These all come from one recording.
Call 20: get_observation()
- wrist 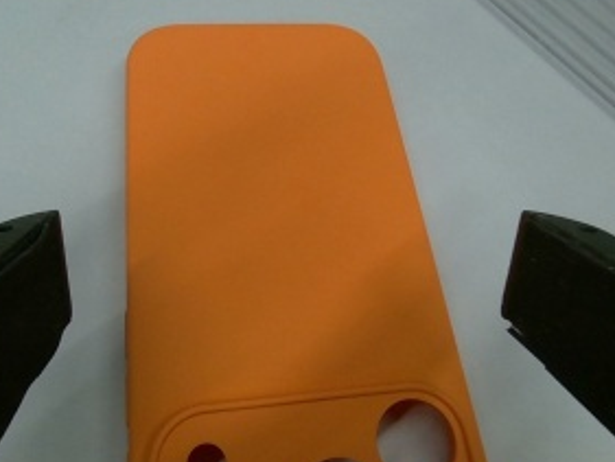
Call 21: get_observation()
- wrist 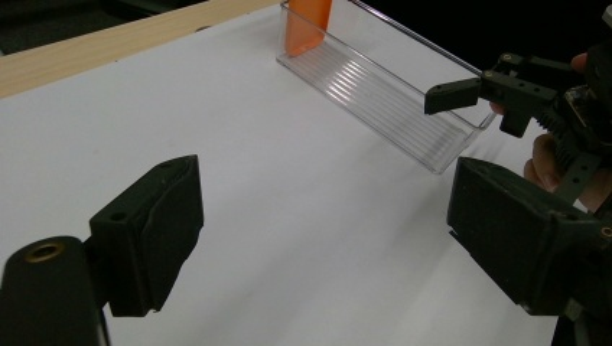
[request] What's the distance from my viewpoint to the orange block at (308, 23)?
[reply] 36.0 centimeters
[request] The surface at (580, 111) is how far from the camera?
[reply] 19.4 centimeters
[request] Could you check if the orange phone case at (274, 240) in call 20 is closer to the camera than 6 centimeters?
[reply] no
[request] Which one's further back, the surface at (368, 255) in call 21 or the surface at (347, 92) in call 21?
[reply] the surface at (347, 92) in call 21
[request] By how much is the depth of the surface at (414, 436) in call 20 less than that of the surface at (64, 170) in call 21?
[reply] 14.9 centimeters
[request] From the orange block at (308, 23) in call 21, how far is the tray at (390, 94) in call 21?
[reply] 13.6 centimeters
